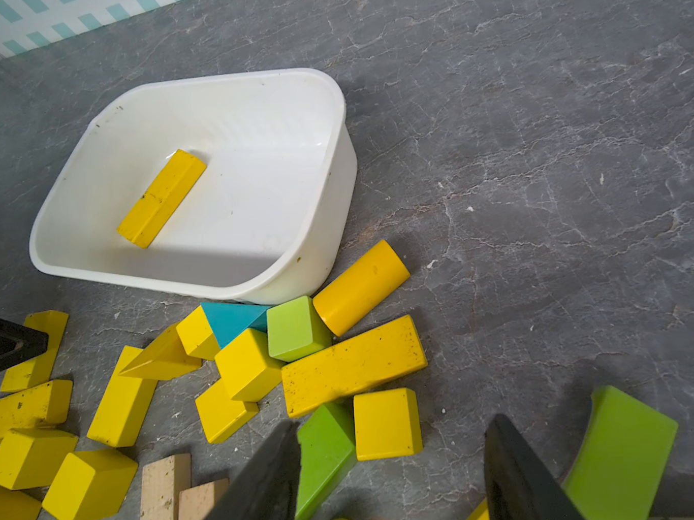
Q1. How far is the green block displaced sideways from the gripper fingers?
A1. Left 3.4 centimetres.

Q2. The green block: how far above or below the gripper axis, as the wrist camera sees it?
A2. Down 8.1 centimetres.

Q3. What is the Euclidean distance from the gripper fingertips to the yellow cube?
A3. About 8.8 centimetres.

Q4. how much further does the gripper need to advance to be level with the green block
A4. About 5.6 centimetres.

